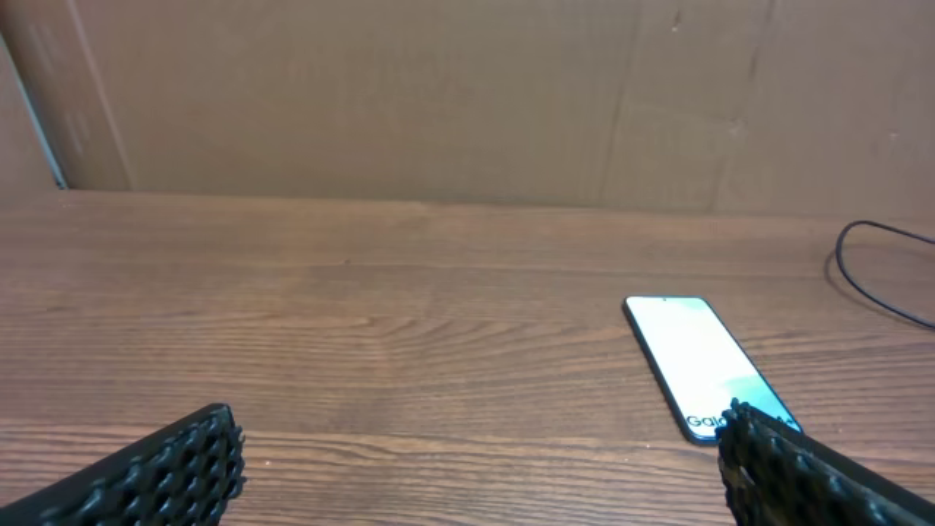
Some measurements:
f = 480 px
1. What depth does the camera see the phone @ (x=703, y=367) at, in mm? Tell me briefly.
Close to 352 mm.
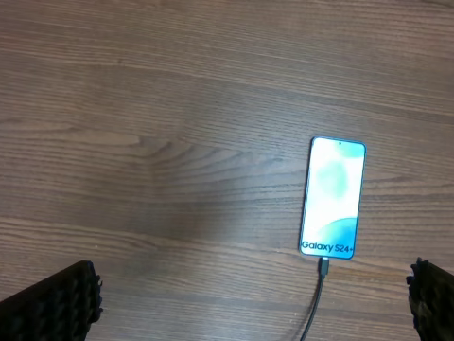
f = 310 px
2. What depth does the camera see the phone @ (x=337, y=156) at, in mm? Tell me briefly.
Close to 412 mm.
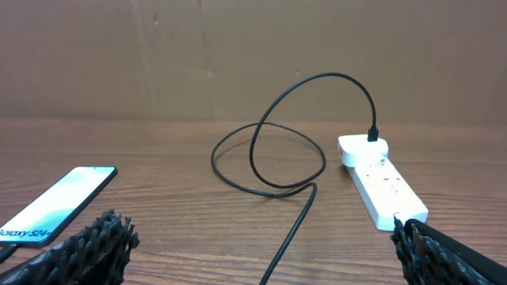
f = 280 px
3. What depth does the camera see the phone @ (x=30, y=230) at, in mm? Tell me briefly.
Close to 332 mm.
